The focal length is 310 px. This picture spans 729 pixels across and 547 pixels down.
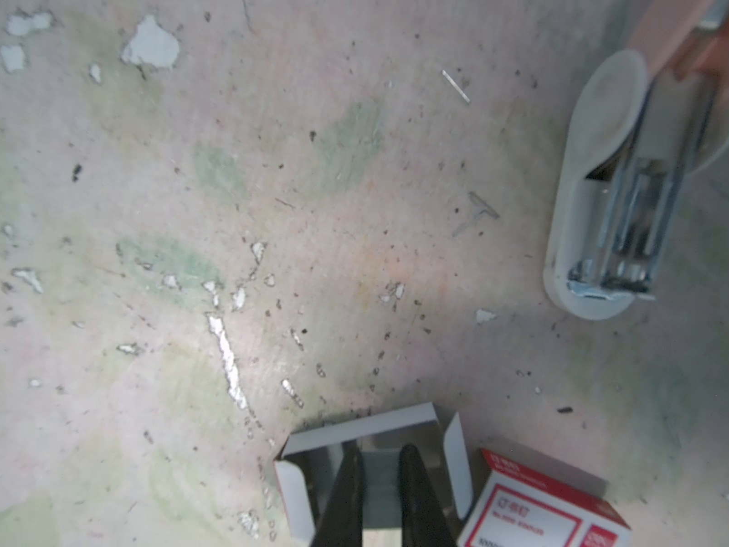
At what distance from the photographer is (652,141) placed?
77 mm

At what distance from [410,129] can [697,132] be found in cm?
7.3

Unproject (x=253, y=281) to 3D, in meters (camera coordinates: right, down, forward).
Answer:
(-0.036, 0.003, 0.103)

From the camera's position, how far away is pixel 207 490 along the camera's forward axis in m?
0.110

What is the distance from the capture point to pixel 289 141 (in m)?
0.098

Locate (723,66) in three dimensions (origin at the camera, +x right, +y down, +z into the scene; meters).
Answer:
(0.083, -0.045, 0.069)

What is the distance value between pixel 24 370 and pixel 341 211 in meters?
0.119

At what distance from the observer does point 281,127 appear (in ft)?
0.320

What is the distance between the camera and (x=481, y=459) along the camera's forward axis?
0.103 m

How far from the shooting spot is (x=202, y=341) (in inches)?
4.14

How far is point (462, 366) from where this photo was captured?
0.103 meters

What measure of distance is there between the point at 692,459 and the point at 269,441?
0.151 metres

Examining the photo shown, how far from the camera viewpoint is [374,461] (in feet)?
0.287

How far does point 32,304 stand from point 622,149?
182mm

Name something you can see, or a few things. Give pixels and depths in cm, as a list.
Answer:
- red-and-white box (544, 506): 9.3 cm
- tray (387, 416): 10.2 cm
- worktop (217, 189): 10.0 cm
- pink stapler (610, 203): 8.3 cm
